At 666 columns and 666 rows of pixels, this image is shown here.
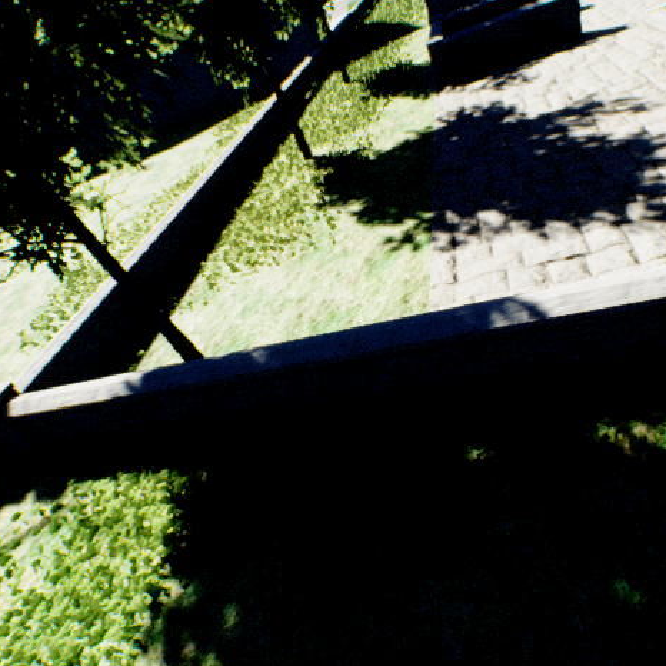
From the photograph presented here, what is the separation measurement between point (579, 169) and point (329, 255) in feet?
12.7

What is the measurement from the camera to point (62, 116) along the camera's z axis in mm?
4498

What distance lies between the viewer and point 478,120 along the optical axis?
29.1ft

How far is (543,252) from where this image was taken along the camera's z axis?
16.9 ft

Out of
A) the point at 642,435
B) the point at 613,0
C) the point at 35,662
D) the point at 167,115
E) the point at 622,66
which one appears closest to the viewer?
the point at 642,435

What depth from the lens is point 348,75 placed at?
15734 mm

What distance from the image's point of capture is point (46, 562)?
490 cm

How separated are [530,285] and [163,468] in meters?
4.46

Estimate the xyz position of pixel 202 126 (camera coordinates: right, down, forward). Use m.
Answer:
(-5.82, -9.43, 21.02)

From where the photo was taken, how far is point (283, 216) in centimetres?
918

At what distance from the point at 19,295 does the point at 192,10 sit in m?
9.97

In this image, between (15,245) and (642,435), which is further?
(15,245)

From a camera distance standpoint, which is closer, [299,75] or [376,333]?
[376,333]

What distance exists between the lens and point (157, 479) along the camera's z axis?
5.02m

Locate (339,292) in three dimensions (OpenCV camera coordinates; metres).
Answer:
(0.12, -0.58, 6.32)

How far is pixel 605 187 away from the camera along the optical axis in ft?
18.2

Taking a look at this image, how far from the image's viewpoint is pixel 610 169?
579cm

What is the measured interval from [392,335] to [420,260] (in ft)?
8.06

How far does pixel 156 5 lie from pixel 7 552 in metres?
5.81

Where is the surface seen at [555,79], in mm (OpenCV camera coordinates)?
(4606, -5255, 8872)

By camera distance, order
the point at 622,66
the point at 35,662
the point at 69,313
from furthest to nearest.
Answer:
1. the point at 69,313
2. the point at 622,66
3. the point at 35,662

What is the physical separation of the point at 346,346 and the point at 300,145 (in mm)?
8477

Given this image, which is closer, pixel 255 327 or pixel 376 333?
pixel 376 333
